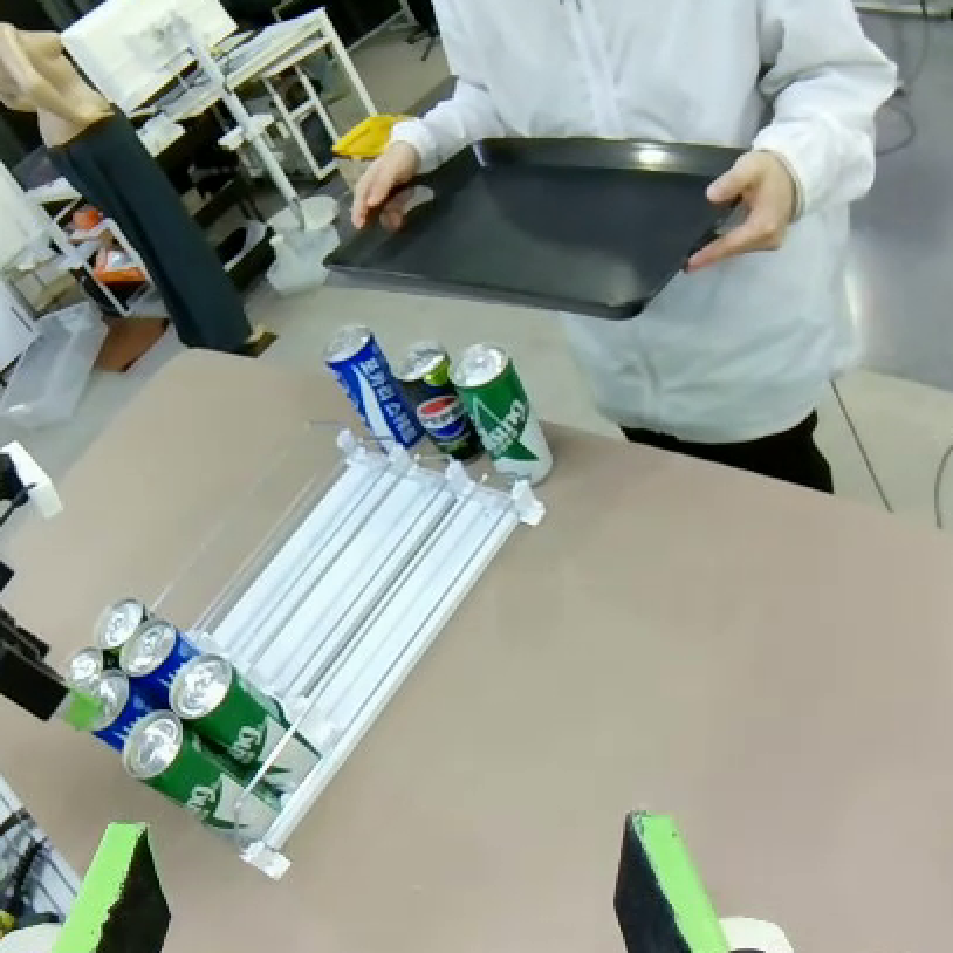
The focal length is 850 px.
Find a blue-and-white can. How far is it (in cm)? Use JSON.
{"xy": [357, 361], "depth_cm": 77.2}
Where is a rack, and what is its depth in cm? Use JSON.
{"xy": [326, 616], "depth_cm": 75.4}
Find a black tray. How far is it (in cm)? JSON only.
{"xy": [581, 225], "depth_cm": 62.8}
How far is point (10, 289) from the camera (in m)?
3.682
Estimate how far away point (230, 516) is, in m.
0.911
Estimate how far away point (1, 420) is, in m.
3.591
